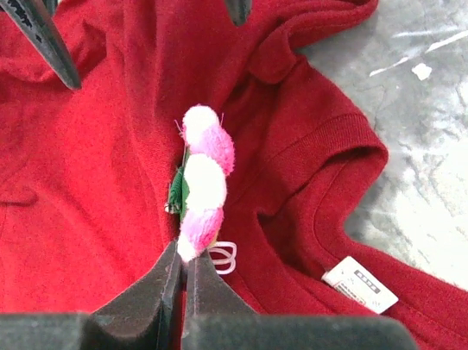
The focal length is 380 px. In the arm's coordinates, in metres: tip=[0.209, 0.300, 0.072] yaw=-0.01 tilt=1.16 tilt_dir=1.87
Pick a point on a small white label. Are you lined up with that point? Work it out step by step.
Small white label: at (349, 278)
Where the gripper would land, going straight down: (240, 256)
Offset right in the picture ≈ 0.049 m
Offset up in the picture ≈ -0.011 m
Picture right, in the arm's axes = (cos(yaw), sin(yaw)) = (cos(-0.01), sin(-0.01)) = (1.000, -0.010)
Picture up, in the arm's axes = (-sin(yaw), cos(yaw)) = (0.010, 1.000)
Move = offset right × picture right + offset up × picture up = 0.049 × (1.000, -0.010) + (-0.011) × (0.010, 1.000) = (0.049, -0.011) m
New position = tip + move = (0.209, 0.300) + (0.049, -0.011) = (0.258, 0.289) m
Distance to move = √(0.049² + (-0.011)²) = 0.050 m
Lined up (within 0.02 m)? 0.050 ≥ 0.02, so no
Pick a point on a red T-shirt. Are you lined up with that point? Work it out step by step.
Red T-shirt: at (64, 155)
Where the gripper would land, going straight down: (240, 256)
Offset right in the picture ≈ -0.170 m
Offset up in the picture ≈ 0.087 m
Picture right, in the arm's axes = (cos(yaw), sin(yaw)) = (cos(-0.01), sin(-0.01)) = (1.000, -0.010)
Picture up, in the arm's axes = (-sin(yaw), cos(yaw)) = (0.010, 1.000)
Move = offset right × picture right + offset up × picture up = -0.170 × (1.000, -0.010) + 0.087 × (0.010, 1.000) = (-0.169, 0.089) m
New position = tip + move = (0.209, 0.300) + (-0.169, 0.089) = (0.040, 0.389) m
Distance to move = √((-0.169)² + 0.089²) = 0.191 m
Lined up (within 0.02 m)? 0.191 ≥ 0.02, so no
